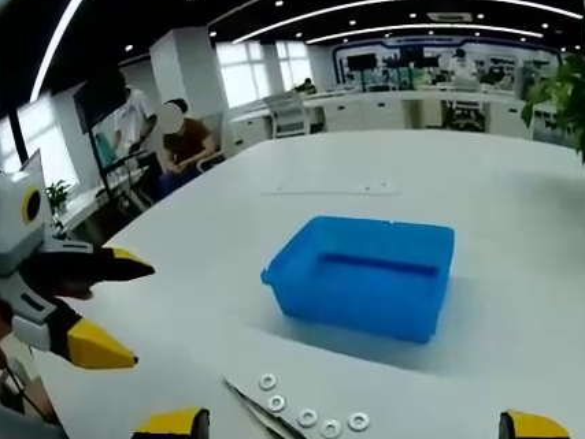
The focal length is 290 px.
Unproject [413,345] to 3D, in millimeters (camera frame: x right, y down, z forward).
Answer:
(103, 109, 217)

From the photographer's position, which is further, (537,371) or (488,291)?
(488,291)

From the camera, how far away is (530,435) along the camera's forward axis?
0.05 meters

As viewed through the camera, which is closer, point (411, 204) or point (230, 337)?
point (230, 337)

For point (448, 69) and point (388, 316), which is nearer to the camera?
point (388, 316)

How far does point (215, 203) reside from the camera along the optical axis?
688mm

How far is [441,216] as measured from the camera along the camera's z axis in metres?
0.39

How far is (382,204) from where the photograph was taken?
0.47 meters

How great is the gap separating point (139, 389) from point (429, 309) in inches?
12.09

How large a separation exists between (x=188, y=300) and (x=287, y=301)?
16.4 centimetres

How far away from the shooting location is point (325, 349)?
24.2 cm

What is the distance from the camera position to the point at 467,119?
3.84m

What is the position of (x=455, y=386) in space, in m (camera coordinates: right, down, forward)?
(0.123, 0.127, 0.169)

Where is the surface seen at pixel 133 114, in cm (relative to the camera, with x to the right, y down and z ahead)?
(-151.6, -102.9, 229.3)

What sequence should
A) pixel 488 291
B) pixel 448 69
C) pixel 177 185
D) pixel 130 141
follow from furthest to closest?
pixel 448 69
pixel 130 141
pixel 177 185
pixel 488 291

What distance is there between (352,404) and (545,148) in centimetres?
93.0

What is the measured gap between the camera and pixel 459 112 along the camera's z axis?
3.88 m

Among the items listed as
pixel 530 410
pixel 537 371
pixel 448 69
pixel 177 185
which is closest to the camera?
pixel 530 410

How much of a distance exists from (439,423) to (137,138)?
2.85 metres

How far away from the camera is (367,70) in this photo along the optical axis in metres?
4.27

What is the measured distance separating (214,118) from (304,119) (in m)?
1.09

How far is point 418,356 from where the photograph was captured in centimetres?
20.6

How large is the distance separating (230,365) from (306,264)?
143 millimetres
